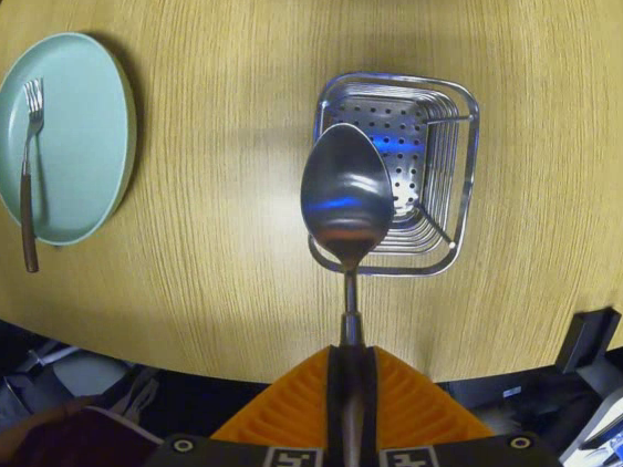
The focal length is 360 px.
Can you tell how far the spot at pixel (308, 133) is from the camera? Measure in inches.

~9.9 inches.

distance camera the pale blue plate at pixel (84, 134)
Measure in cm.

~26.5 centimetres.

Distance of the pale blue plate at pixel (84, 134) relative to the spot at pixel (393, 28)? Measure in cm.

~27.5 centimetres.

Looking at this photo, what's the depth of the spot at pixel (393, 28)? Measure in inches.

~8.6 inches.

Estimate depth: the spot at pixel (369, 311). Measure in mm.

~297 millimetres.

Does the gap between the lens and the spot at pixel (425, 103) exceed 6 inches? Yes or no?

Yes.

